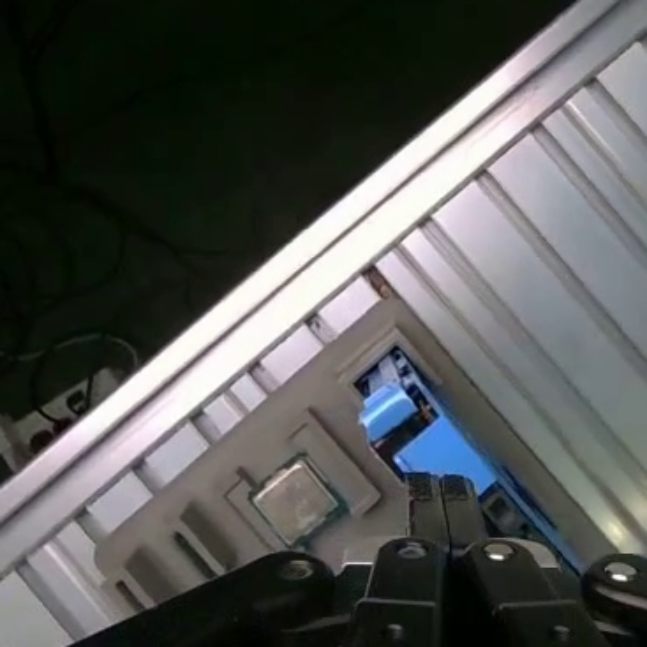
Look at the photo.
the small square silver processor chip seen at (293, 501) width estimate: 3.5 centimetres
